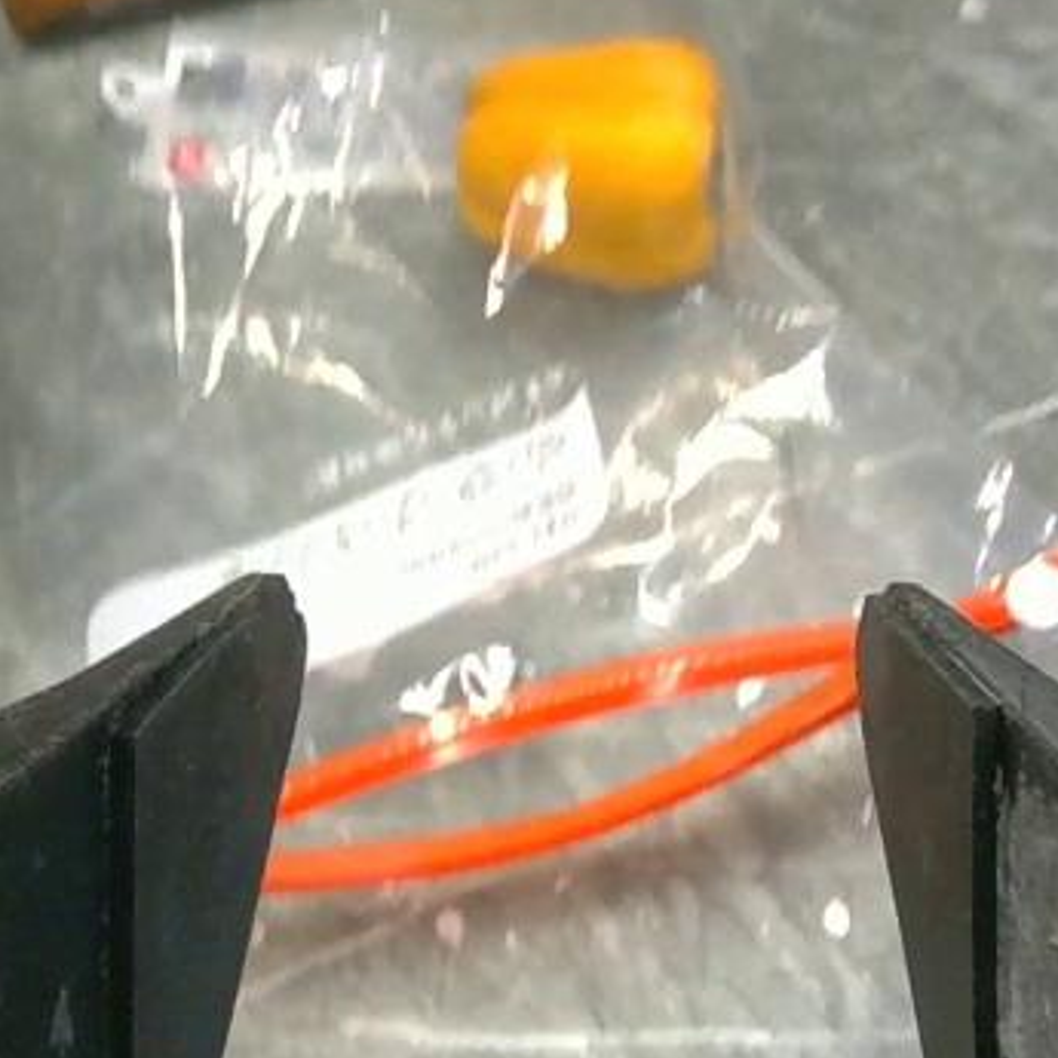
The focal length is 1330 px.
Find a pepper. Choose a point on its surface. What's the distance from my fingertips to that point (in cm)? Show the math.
Where the fingertips would meet: at (576, 612), depth ≈ 14.9 cm
Pepper: at (590, 130), depth ≈ 38.9 cm
Ahead = object depth - fingertip depth = 38.9 - 14.9 = 24.0 cm
Right of the fingertips ≈ -0.5 cm
Down from the fingertips ≈ -11.0 cm
Total distance = sqrt(ahead^2 + right^2 + down^2) = sqrt(24.0^2 + (-0.5)^2 + (-11.0)^2) = 26.4 cm
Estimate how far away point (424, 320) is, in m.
0.432
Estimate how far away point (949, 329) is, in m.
0.434
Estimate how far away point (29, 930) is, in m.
0.083
